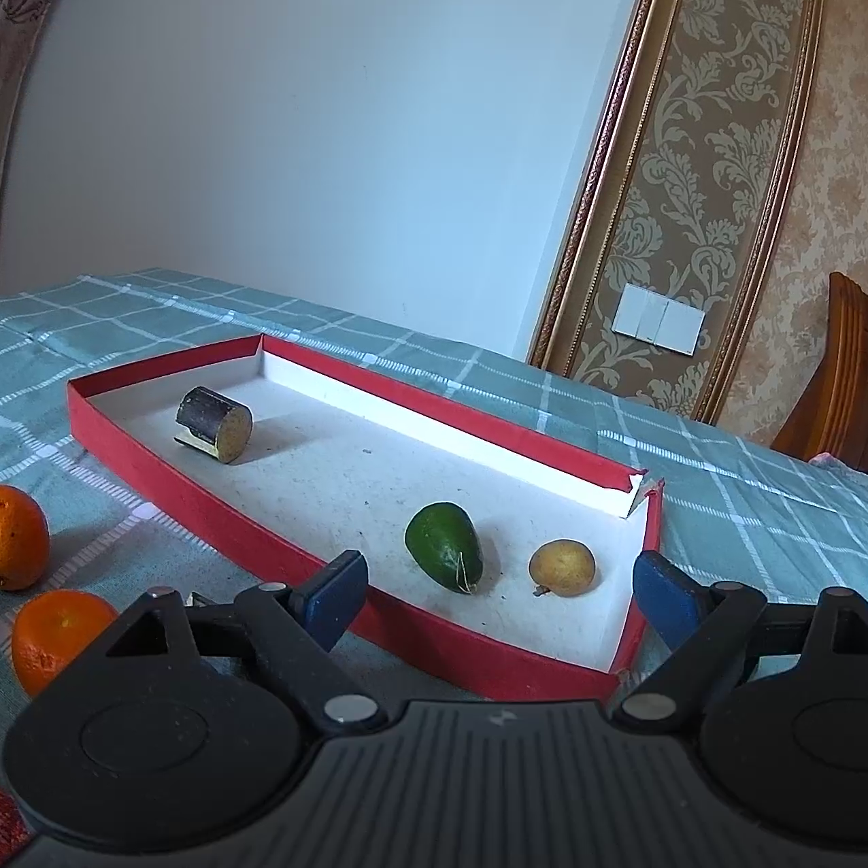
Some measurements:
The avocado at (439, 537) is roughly 29 mm across.
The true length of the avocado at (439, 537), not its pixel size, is 42 mm.
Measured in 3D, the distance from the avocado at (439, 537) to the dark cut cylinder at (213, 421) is 133 mm.
